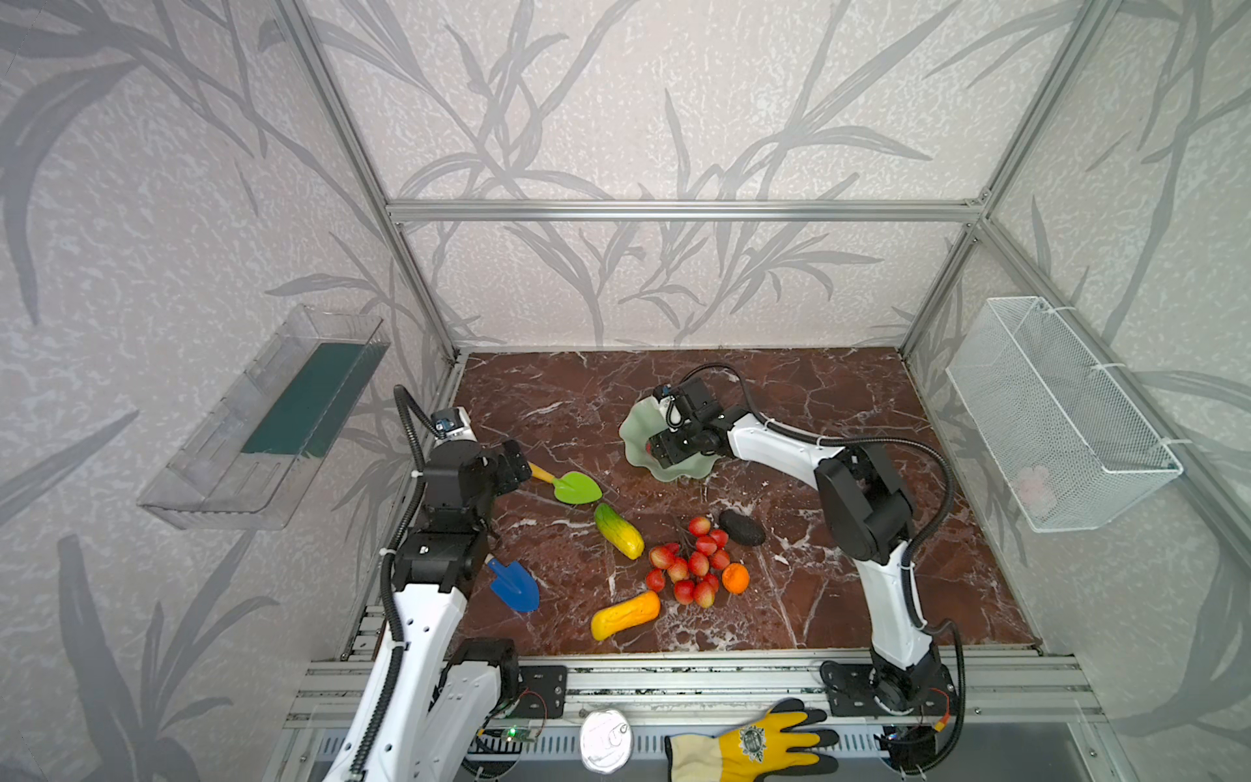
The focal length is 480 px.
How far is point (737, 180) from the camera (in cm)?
94.2
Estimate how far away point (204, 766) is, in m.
0.606
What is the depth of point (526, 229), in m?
1.011
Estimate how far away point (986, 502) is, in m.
1.005
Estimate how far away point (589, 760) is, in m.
0.651
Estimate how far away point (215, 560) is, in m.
0.623
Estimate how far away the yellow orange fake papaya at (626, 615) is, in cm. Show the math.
Opposite edges: (591, 629), (660, 601)
Actual size ≈ 12.3 cm
Apparent size = √((660 - 591)² + (629 - 601)²) = 74 px
Depth = focal length × actual size / apparent size = 480 × 12.3 / 74 = 79.8 cm
